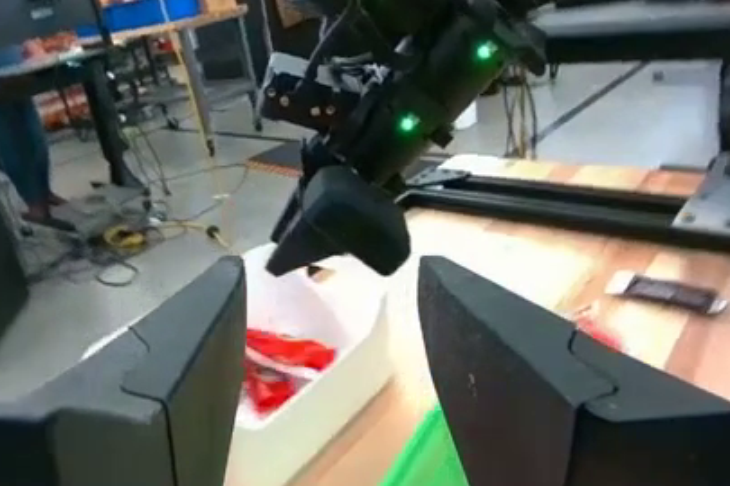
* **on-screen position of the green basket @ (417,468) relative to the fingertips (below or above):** Below.
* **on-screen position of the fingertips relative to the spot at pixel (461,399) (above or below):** Above.
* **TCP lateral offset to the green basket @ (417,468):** 6 cm to the right.
